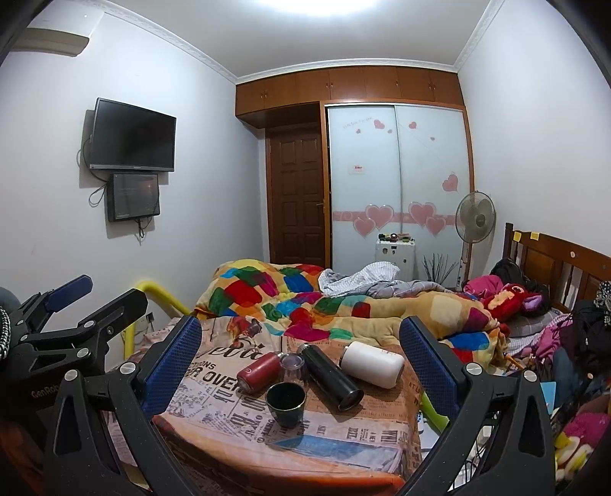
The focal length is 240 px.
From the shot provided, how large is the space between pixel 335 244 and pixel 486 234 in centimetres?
145.7

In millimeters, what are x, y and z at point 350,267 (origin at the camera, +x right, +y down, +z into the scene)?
(537, 149, 2352)

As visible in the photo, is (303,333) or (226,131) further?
(226,131)

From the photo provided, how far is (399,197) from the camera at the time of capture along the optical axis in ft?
6.797

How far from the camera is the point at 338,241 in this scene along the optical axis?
7.702 feet

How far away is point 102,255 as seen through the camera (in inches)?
40.04

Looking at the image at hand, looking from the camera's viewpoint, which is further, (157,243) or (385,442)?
(157,243)

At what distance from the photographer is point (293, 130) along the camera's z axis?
2.819 m

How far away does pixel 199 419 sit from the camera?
36.7 centimetres

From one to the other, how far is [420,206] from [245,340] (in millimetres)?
1997

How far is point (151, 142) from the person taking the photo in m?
1.231

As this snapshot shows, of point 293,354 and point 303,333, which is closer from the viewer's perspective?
point 293,354

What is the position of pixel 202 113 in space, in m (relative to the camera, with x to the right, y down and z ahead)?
(-0.882, -1.283, 1.782)

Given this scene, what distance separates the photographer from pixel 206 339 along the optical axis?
834 mm

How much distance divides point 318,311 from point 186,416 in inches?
27.89

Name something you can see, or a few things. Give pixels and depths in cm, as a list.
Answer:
- dark cup (285, 404): 37.7 cm
- colourful quilt (305, 305): 102.1 cm
- newspaper-print cloth (214, 404): 41.6 cm
- black flask (331, 375): 43.3 cm
- white bottle (372, 364): 43.8 cm
- red flask (259, 371): 46.4 cm

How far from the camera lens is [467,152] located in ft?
5.709

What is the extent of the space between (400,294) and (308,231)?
2188 mm
